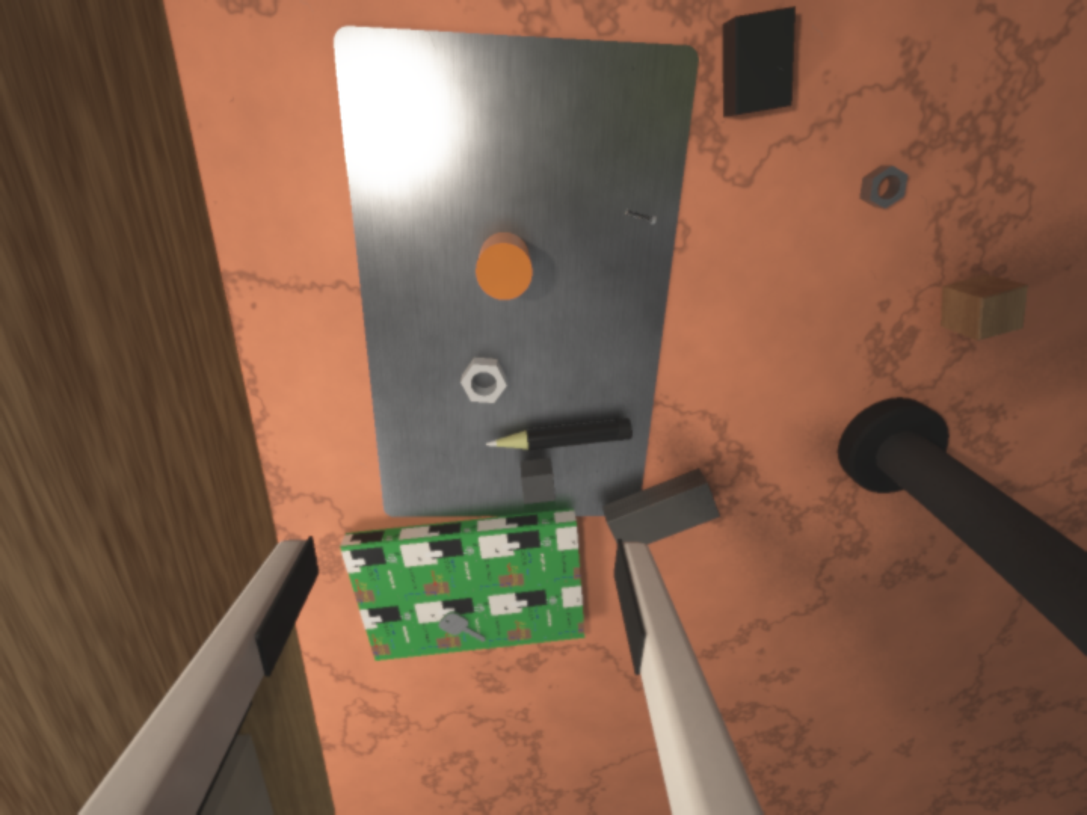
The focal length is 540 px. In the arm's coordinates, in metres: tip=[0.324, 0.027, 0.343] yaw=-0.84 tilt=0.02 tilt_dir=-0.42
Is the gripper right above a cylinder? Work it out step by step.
Cylinder: at (503, 266)
Going straight down, the gripper lands at: (495, 284)
Offset right in the picture ~ 0.006 m
Offset up in the picture ~ 0.012 m
Picture right, in the arm's axes = (cos(yaw), sin(yaw)) = (cos(-0.84), sin(-0.84)) = (0.667, -0.745)
Picture up, in the arm's axes = (-sin(yaw), cos(yaw)) = (0.745, 0.667)
Move = offset right * picture right + offset up * picture up = 0.006 * (0.667, -0.745) + 0.012 * (0.745, 0.667) = (0.013, 0.004) m
New position = tip + move = (0.324, 0.027) + (0.013, 0.004) = (0.337, 0.031) m
Distance to move = sqrt(0.013**2 + 0.004**2) = 0.014 m
Lined up (within 0.02 m)? 0.014 < 0.02, so yes
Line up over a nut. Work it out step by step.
Nut: at (479, 391)
Going straight down, the gripper lands at: (495, 284)
Offset right in the picture ~ -0.014 m
Offset up in the picture ~ -0.098 m
Picture right, in the arm's axes = (cos(yaw), sin(yaw)) = (cos(-0.84), sin(-0.84)) = (0.667, -0.745)
Picture up, in the arm's axes = (-sin(yaw), cos(yaw)) = (0.745, 0.667)
Move = offset right * picture right + offset up * picture up = -0.014 * (0.667, -0.745) + (-0.098) * (0.745, 0.667) = (-0.082, -0.055) m
New position = tip + move = (0.324, 0.027) + (-0.082, -0.055) = (0.242, -0.028) m
Distance to move = sqrt((-0.082)**2 + (-0.055)**2) = 0.099 m
Lined up before the move (within 0.02 m)? 0.099 >= 0.02, so no
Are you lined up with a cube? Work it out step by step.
Cube: at (538, 480)
Going straight down, the gripper lands at: (495, 284)
Offset right in the picture ~ 0.037 m
Offset up in the picture ~ -0.173 m
Picture right, in the arm's axes = (cos(yaw), sin(yaw)) = (cos(-0.84), sin(-0.84)) = (0.667, -0.745)
Picture up, in the arm's axes = (-sin(yaw), cos(yaw)) = (0.745, 0.667)
Move = offset right * picture right + offset up * picture up = 0.037 * (0.667, -0.745) + (-0.173) * (0.745, 0.667) = (-0.104, -0.143) m
New position = tip + move = (0.324, 0.027) + (-0.104, -0.143) = (0.220, -0.116) m
Distance to move = sqrt((-0.104)**2 + (-0.143)**2) = 0.177 m
Lined up (within 0.02 m)? 0.177 >= 0.02, so no
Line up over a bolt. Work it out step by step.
Bolt: at (640, 216)
Going straight down, the gripper lands at: (495, 284)
Offset right in the picture ~ 0.105 m
Offset up in the picture ~ 0.043 m
Picture right, in the arm's axes = (cos(yaw), sin(yaw)) = (cos(-0.84), sin(-0.84)) = (0.667, -0.745)
Picture up, in the arm's axes = (-sin(yaw), cos(yaw)) = (0.745, 0.667)
Move = offset right * picture right + offset up * picture up = 0.105 * (0.667, -0.745) + 0.043 * (0.745, 0.667) = (0.102, -0.050) m
New position = tip + move = (0.324, 0.027) + (0.102, -0.050) = (0.426, -0.023) m
Distance to move = sqrt(0.102**2 + (-0.050)**2) = 0.114 m
Lined up before the move (within 0.02 m)? 0.114 >= 0.02, so no
